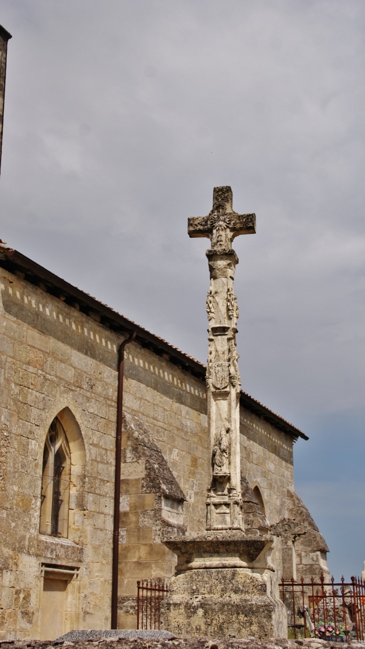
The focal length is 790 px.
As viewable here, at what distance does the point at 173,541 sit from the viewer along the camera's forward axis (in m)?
6.55

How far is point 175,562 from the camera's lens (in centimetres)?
1099

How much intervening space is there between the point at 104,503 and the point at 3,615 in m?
2.62

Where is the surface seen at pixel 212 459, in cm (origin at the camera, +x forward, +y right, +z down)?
(710, 27, 122)

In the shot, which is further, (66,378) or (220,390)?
(66,378)

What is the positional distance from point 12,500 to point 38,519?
601 mm

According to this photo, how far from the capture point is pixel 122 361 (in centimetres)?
1217

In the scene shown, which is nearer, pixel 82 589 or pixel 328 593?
pixel 82 589

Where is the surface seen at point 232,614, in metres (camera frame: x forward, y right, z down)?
(6.14, 0.39, 2.27)

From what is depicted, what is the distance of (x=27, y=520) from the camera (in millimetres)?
9500

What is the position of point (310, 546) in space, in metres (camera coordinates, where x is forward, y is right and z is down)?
(18.92, 3.08, 5.36)

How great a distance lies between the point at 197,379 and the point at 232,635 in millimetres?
9038

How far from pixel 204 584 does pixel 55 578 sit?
13.8 feet

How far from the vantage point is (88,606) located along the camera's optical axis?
34.6 ft

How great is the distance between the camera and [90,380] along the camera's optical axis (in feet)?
37.3

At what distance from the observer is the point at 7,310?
973 centimetres

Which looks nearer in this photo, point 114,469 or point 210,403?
point 210,403

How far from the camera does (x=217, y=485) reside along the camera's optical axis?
7023mm

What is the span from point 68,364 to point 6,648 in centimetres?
648

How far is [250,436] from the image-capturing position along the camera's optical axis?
17812 mm

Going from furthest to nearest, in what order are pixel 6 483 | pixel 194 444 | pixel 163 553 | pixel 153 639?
pixel 194 444 → pixel 163 553 → pixel 6 483 → pixel 153 639

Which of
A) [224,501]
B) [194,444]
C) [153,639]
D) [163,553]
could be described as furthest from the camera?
[194,444]

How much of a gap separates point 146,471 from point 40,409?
214 cm
